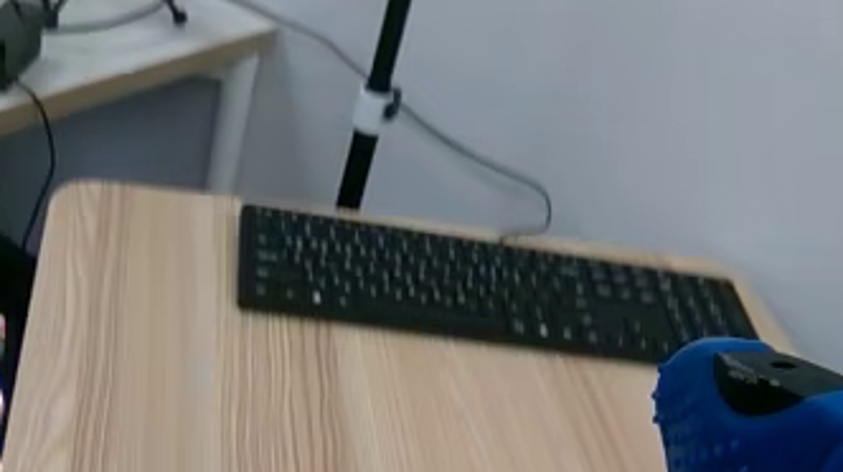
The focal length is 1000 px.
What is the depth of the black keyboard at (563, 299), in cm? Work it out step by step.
Actual size ≈ 40.6 cm
Edges: (239, 256), (752, 325)
Size in the image = √((752 − 239)² + (325 − 256)²) = 518 px
Depth = focal length × actual size / size in the image = 1000 × 40.6 / 518 = 78.4 cm
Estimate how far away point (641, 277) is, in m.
0.79
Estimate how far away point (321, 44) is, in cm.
102.2
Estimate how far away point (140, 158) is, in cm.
112.1
